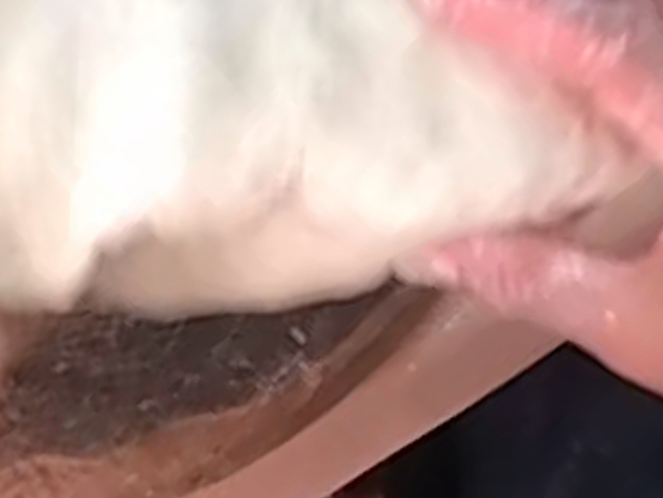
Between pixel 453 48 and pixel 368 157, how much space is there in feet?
0.10

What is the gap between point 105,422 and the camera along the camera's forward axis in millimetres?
325

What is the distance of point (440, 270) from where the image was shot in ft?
0.91

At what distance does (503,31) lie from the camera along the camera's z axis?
0.24m

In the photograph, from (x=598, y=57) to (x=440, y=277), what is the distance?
0.213 feet

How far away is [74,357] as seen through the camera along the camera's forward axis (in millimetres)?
334

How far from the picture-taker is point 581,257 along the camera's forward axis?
26.6 centimetres

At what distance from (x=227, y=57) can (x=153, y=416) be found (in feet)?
0.42

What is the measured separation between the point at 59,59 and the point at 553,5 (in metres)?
0.10

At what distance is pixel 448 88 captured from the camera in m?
0.24

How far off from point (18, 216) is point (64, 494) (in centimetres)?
11.5

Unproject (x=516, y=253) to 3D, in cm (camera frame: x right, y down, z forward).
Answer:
(3.9, 0.1, 26.7)

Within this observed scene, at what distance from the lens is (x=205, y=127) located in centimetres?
23.5

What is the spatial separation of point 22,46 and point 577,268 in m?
0.12

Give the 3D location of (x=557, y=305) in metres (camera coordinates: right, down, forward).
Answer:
(0.048, 0.012, 0.268)

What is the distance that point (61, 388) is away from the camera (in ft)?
1.08

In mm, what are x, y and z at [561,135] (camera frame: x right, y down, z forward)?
(46, -23, 250)

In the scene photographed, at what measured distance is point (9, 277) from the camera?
236 millimetres
